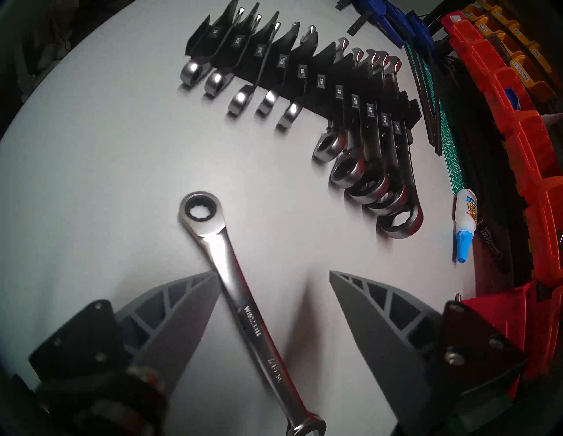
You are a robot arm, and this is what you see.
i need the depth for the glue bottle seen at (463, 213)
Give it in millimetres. Depth: 231 millimetres.
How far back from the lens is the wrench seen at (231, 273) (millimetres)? Maybe 113 millimetres.
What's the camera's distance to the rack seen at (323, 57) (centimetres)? Its depth is about 17.1 centimetres.
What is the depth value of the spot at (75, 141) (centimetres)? I'd estimate 10.3 centimetres.
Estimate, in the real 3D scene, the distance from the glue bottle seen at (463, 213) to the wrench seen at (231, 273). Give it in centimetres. Looks like 27.9 centimetres.
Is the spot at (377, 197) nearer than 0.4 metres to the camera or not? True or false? True
